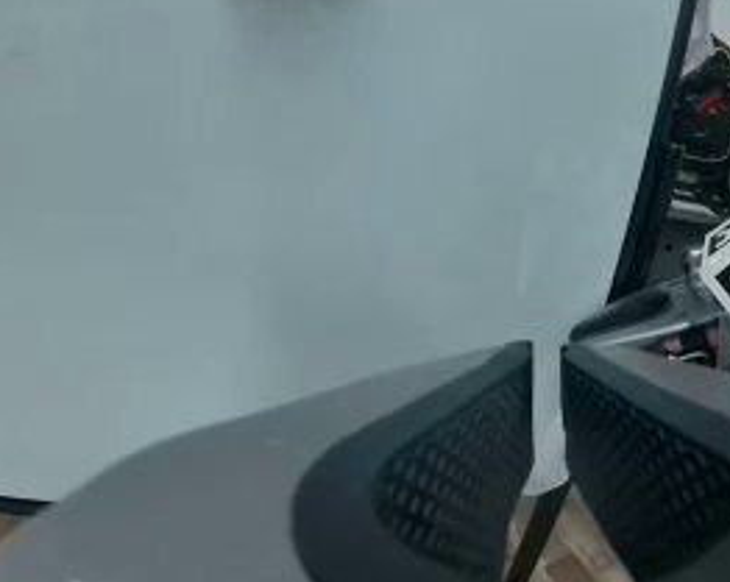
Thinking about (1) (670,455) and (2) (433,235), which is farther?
(2) (433,235)

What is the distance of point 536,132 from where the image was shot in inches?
10.11

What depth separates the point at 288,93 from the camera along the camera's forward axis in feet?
0.71

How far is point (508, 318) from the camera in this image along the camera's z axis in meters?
0.34

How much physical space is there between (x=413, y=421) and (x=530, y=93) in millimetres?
240

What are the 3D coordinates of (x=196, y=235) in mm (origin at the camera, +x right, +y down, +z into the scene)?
(-95, -27, 249)

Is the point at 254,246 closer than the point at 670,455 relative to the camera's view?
No

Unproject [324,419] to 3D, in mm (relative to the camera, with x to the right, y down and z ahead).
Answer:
(-8, 24, 85)

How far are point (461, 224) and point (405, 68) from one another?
113mm

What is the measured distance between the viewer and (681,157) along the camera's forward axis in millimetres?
287

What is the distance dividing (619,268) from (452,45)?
26.8 cm

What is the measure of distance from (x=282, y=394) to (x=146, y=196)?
0.523 ft

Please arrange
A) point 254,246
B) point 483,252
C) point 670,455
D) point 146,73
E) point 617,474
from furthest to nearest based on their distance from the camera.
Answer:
point 483,252, point 254,246, point 146,73, point 617,474, point 670,455

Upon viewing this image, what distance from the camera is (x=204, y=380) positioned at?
0.30 m

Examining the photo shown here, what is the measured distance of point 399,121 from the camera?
0.771ft

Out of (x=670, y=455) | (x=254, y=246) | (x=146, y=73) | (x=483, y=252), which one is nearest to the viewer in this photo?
(x=670, y=455)

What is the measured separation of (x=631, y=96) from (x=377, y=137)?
20.7 centimetres

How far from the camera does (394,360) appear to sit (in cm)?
33.2

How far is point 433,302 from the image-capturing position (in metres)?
0.31

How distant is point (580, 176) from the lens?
0.940 ft

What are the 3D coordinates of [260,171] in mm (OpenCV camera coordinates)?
(-59, -62, 236)

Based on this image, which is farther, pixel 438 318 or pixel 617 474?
pixel 438 318

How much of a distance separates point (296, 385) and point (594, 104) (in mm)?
298
